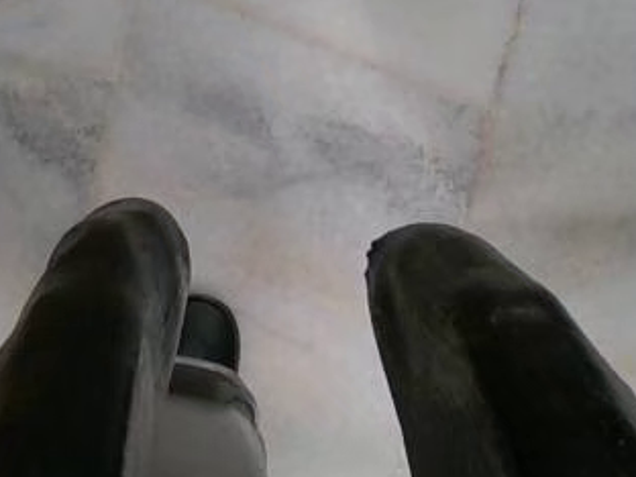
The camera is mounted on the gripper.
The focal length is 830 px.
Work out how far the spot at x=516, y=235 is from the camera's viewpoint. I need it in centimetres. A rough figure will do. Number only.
66
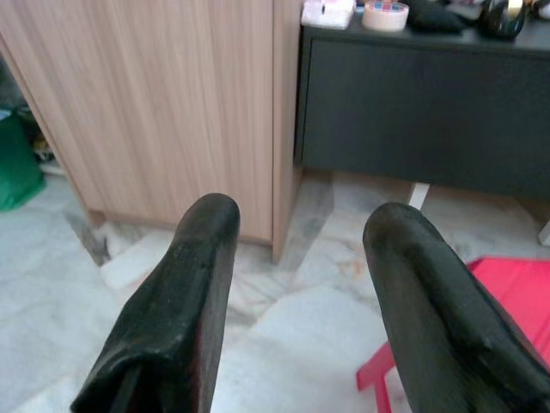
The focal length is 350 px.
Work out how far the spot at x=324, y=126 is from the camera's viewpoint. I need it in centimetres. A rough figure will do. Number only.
84
